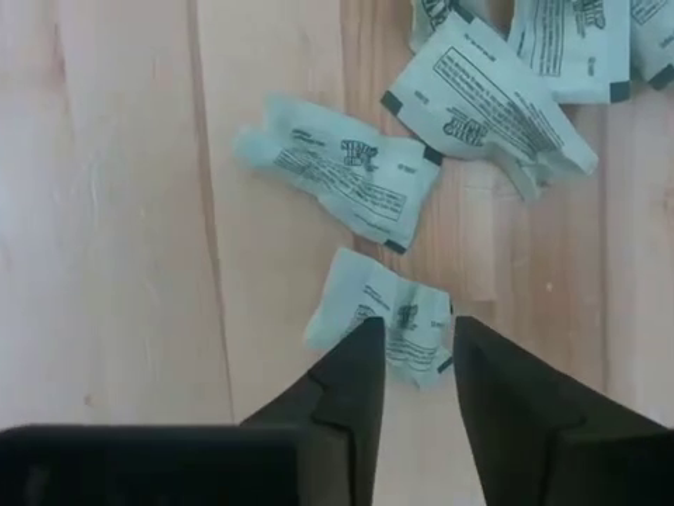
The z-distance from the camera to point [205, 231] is 15.1 centimetres.
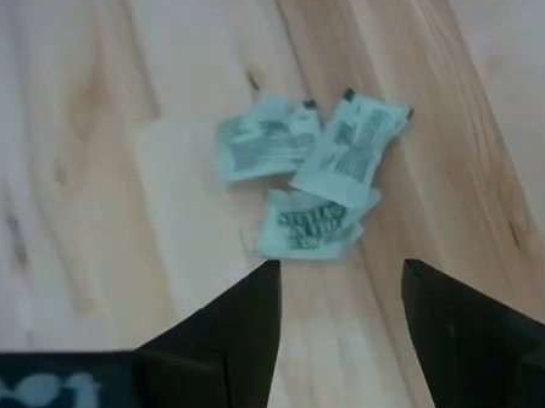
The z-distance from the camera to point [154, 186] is 21.3 centimetres.
